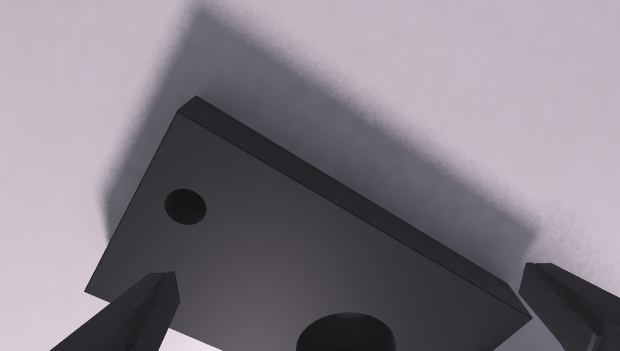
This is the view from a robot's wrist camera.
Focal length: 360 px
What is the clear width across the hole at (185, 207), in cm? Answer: 1.2 cm
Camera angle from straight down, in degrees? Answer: 25°
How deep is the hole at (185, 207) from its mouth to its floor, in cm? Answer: 1.4 cm
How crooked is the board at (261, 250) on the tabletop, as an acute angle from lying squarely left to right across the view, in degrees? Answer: 33°
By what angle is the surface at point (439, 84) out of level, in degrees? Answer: 0°
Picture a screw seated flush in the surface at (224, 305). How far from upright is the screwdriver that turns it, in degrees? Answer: 0°
